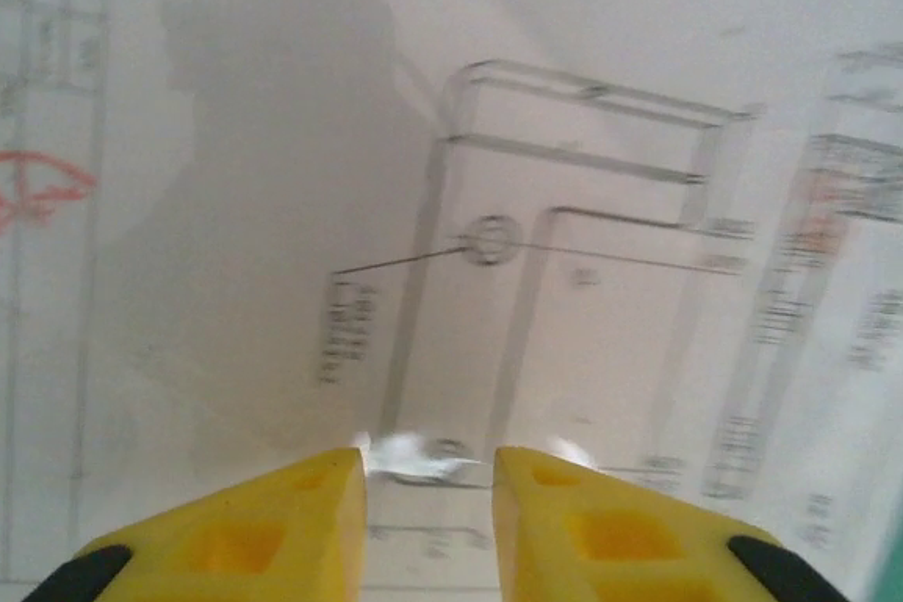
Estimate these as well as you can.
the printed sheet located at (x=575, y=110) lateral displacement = Right: 2.3 centimeters.
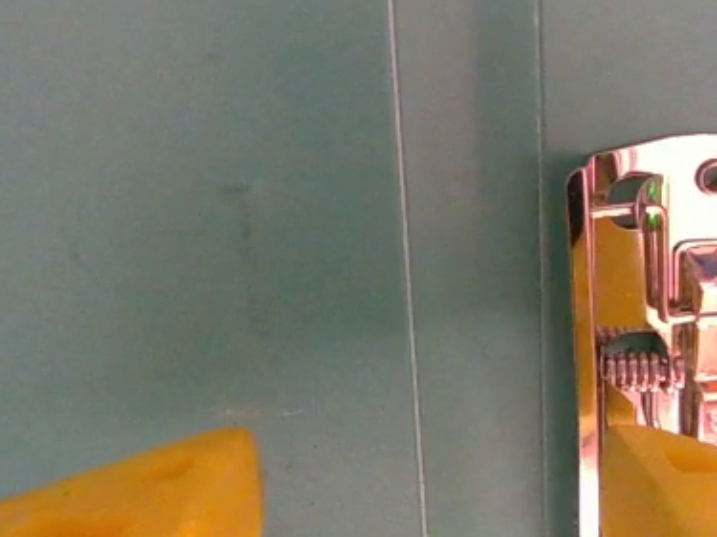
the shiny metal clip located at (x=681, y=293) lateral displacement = Right: 3.9 centimeters.
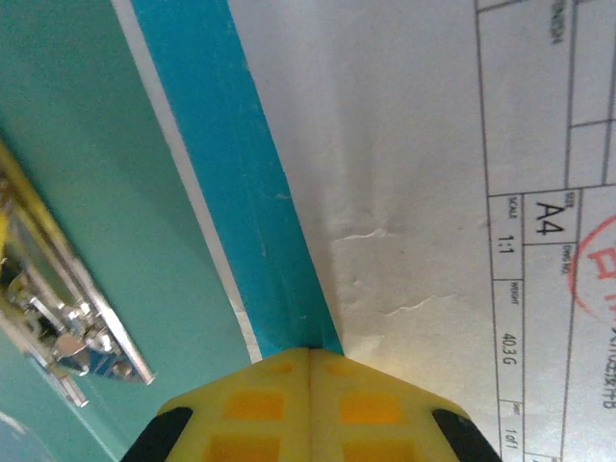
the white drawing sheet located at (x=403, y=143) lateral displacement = Right: 1.3 centimeters.
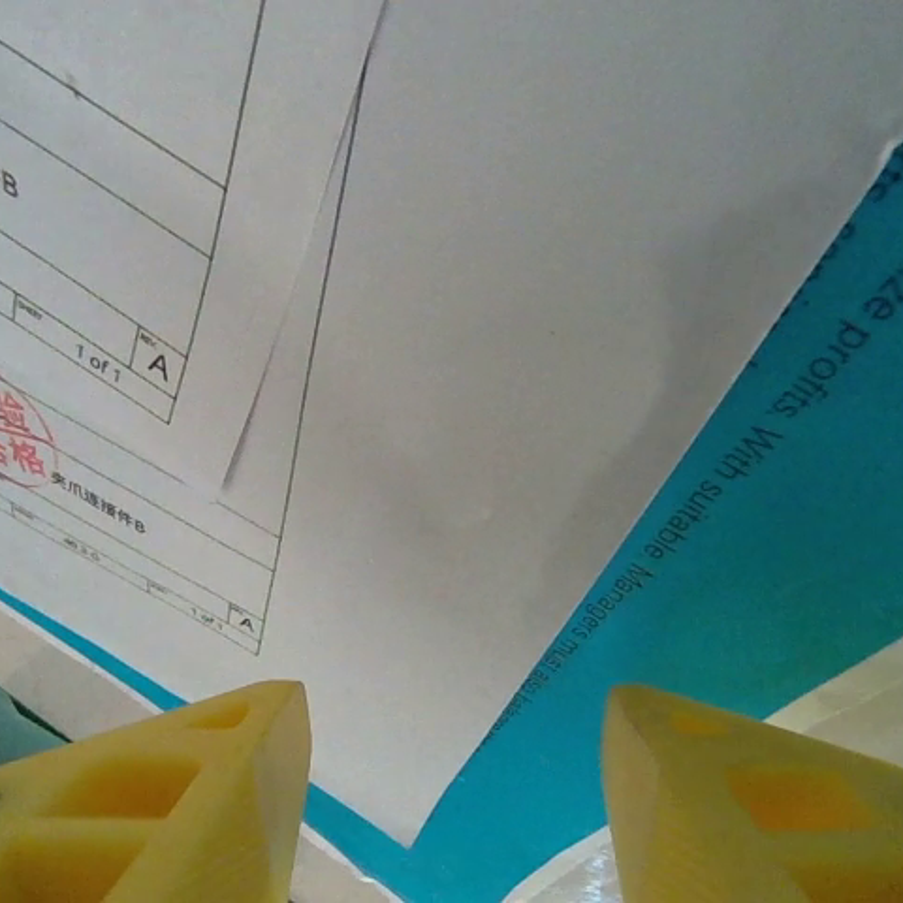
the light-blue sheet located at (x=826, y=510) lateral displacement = Right: 4.4 centimeters.
